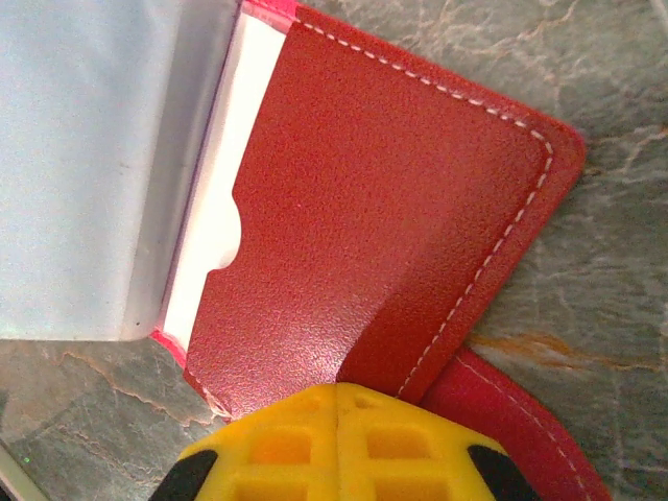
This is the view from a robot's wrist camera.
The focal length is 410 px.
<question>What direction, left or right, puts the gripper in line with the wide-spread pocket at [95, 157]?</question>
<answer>left</answer>
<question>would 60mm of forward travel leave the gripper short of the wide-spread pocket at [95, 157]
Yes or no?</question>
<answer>no</answer>
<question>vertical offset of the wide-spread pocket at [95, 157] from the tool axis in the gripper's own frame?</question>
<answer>up: 50mm</answer>
